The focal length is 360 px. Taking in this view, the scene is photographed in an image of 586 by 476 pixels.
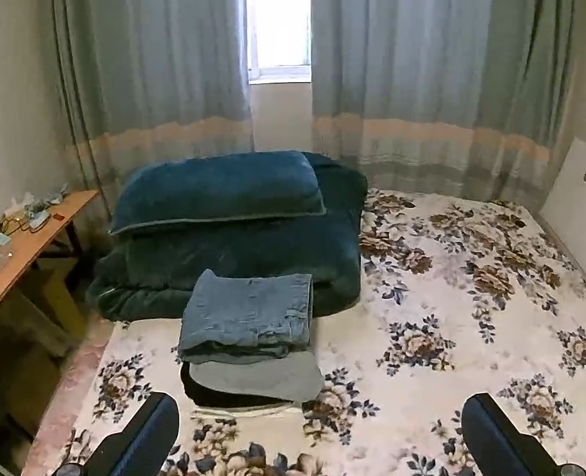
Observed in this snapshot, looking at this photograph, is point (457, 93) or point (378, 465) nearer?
point (378, 465)

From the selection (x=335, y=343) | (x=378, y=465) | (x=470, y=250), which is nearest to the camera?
(x=378, y=465)

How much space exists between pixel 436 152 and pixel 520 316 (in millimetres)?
1012

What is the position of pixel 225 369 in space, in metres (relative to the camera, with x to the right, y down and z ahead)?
(-0.168, 0.310, 0.825)

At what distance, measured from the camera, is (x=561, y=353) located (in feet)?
2.799

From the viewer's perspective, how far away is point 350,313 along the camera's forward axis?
1.041 metres

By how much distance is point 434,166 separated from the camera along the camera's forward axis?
176.8 centimetres

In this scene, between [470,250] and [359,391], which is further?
[470,250]

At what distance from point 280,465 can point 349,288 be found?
53.1 centimetres

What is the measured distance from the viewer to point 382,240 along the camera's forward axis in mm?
1360

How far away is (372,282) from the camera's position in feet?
3.784

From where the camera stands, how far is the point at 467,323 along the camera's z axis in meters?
0.983

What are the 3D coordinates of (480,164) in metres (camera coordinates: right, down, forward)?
(0.997, -0.431, 1.759)

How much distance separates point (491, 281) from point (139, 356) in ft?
3.874

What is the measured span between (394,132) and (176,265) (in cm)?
121.2

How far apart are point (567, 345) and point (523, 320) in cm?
18.2

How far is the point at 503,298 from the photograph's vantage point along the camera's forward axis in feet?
3.505

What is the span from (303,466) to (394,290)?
0.641 m

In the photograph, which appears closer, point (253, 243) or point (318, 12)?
point (253, 243)

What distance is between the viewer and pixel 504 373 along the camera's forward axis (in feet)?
2.699

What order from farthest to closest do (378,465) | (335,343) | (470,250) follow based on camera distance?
(470,250)
(335,343)
(378,465)

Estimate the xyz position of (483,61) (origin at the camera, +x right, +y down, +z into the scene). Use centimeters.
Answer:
(87.3, -89.5, 143.6)

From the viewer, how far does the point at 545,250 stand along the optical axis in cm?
131.1
